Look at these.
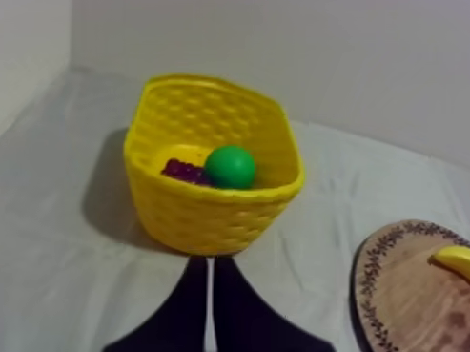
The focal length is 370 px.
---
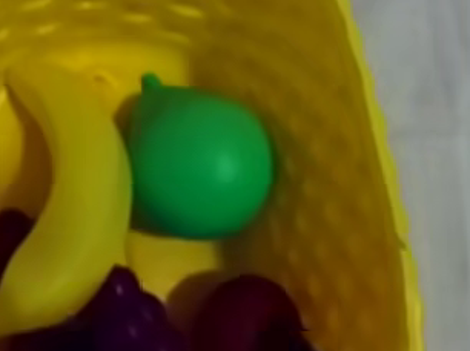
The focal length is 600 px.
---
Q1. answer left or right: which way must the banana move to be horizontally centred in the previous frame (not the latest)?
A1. Left.

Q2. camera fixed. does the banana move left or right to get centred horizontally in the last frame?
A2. Right.

